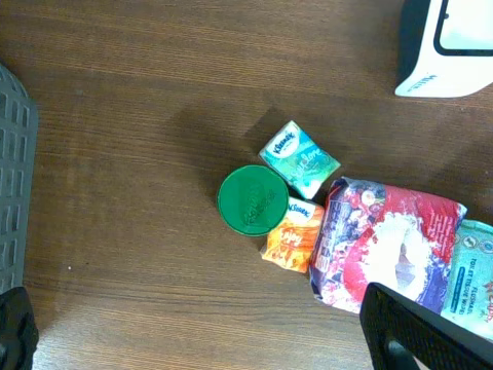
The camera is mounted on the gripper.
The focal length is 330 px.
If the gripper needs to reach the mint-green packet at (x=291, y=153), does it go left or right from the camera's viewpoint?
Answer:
Right.
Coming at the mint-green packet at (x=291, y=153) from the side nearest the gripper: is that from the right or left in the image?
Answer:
Left.
